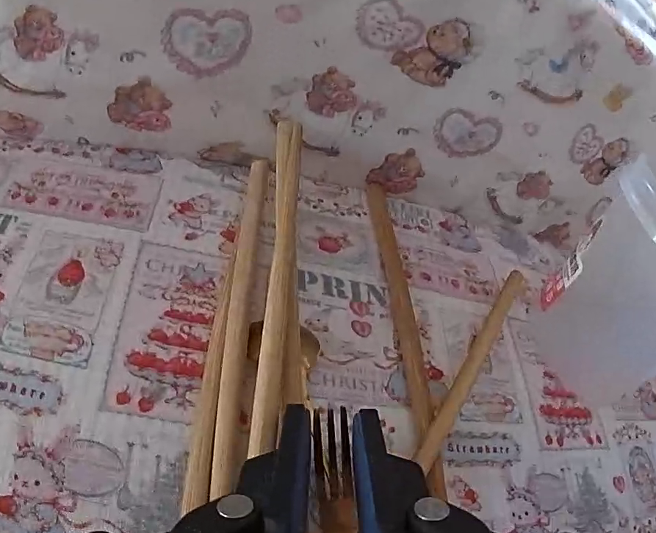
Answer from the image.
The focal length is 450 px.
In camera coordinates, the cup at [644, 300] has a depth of 154 mm.
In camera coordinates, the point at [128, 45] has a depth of 155 mm.
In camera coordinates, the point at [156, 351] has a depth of 144 mm.
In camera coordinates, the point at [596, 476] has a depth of 171 mm.
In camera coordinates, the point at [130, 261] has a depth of 163 mm.
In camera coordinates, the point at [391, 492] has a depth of 83 mm.
